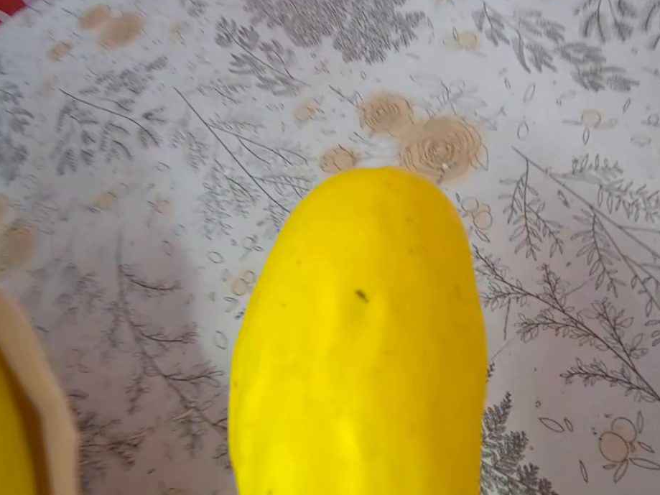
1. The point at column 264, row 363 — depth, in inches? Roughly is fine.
3 in
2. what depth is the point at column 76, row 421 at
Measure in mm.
243 mm
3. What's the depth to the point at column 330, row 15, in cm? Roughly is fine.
34 cm
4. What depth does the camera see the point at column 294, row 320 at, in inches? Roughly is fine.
3 in
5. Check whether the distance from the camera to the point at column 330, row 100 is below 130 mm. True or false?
false
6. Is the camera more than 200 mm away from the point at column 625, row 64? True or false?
true
